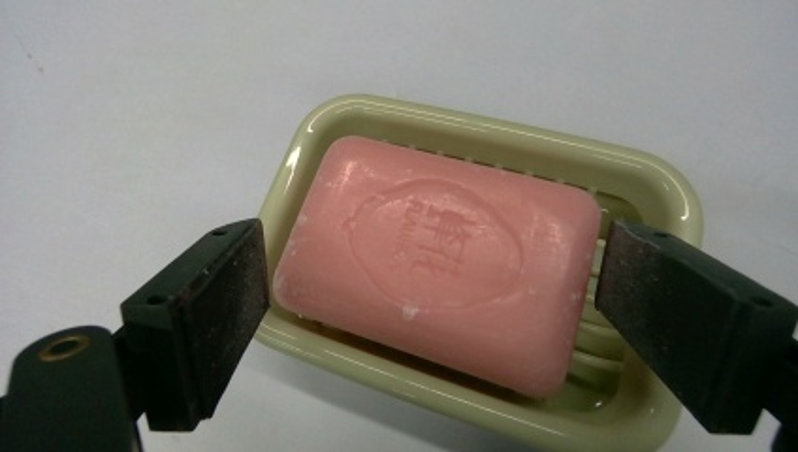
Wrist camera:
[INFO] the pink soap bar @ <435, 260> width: 0.05 m
